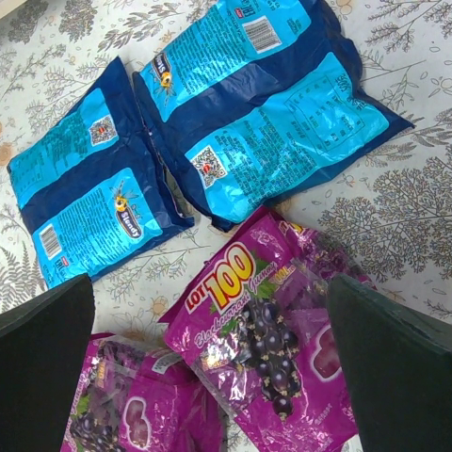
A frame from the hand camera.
Is the part of the grape candy bag at pixel [145, 409] lost if only the left half of the frame is kept?
A. no
B. yes
A. no
In standard image coordinates, is the x value of the blue candy bag at pixel [95, 201] less than half the image width?
A. no
B. yes
B. yes
